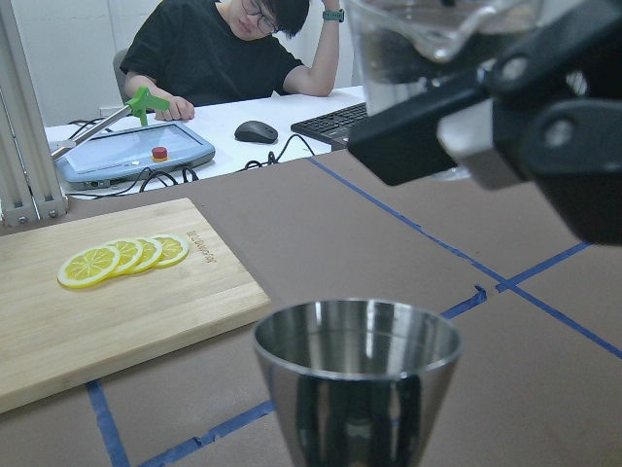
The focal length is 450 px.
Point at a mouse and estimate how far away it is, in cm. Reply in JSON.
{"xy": [255, 130], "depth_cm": 108.8}
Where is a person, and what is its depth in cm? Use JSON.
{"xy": [224, 58], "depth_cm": 142.5}
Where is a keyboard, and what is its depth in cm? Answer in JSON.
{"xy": [335, 119], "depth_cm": 121.5}
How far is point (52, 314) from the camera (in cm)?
38.8
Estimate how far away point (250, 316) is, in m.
0.410
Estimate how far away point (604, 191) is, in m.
0.070
